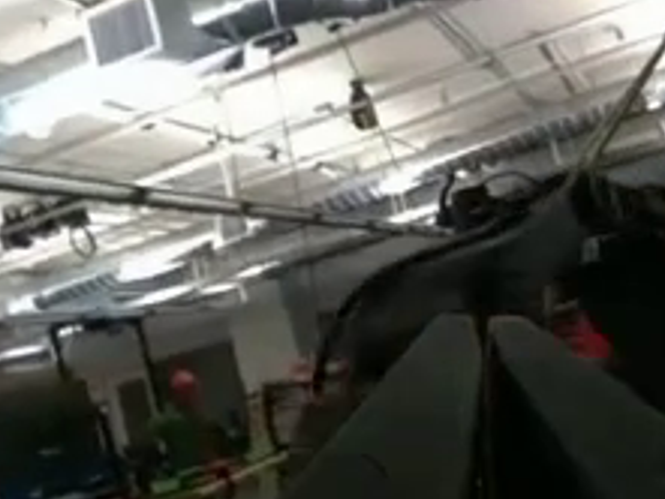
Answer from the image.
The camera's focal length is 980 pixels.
**Question:** Does the surface at (176, 377) fall at a range of less than 12 meters from the camera?
**Answer:** Yes

**Question:** Does the surface at (353, 163) fall at a range of less than 11 meters from the camera?
**Answer:** Yes

**Question:** Does the surface at (76, 263) fall at a range of less than 10 meters from the camera?
**Answer:** Yes

**Question:** Does the surface at (25, 308) fall at a range of less than 10 meters from the camera?
**Answer:** Yes

**Question:** Does the surface at (299, 272) fall at a range of less than 7 meters from the camera?
**Answer:** Yes

**Question:** Does the surface at (437, 127) fall at a range of less than 8.4 meters from the camera?
**Answer:** Yes

**Question:** camera to the surface at (242, 407) distance pls
**Answer:** 5.38 meters from the camera.

